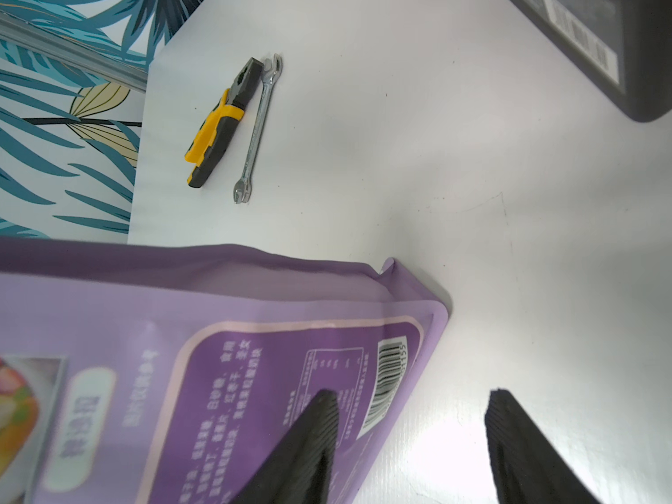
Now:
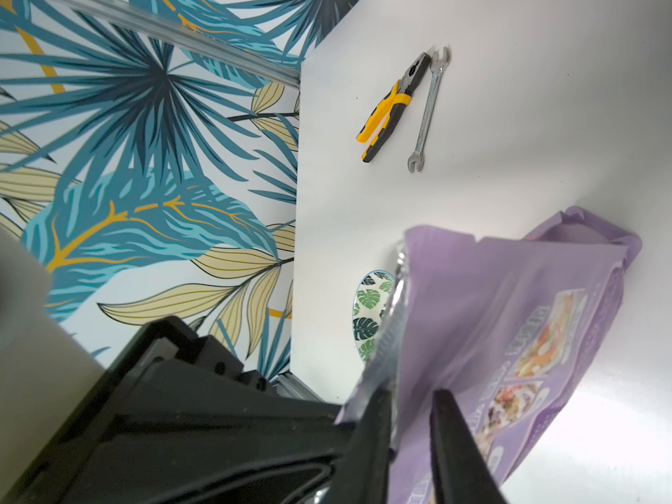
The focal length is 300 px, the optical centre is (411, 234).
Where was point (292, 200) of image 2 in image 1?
[124, 229]
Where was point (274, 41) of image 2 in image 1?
[105, 31]
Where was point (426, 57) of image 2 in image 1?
[256, 64]
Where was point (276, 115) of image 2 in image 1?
[113, 123]
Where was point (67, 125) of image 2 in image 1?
out of view
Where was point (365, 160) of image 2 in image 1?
[192, 184]
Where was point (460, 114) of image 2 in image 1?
[288, 135]
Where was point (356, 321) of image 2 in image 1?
hidden
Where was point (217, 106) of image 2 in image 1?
[7, 102]
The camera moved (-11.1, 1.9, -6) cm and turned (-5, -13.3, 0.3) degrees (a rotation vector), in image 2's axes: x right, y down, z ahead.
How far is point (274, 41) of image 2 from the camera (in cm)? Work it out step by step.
Match in image 1: (105, 31)
Lens distortion: small, but non-square pixels can throw off triangulation
Depth by eye ≈ 68.4 cm
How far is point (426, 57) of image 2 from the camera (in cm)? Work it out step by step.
Match in image 1: (256, 64)
Lens distortion: small, but non-square pixels can throw off triangulation
Depth by eye ≈ 39.4 cm
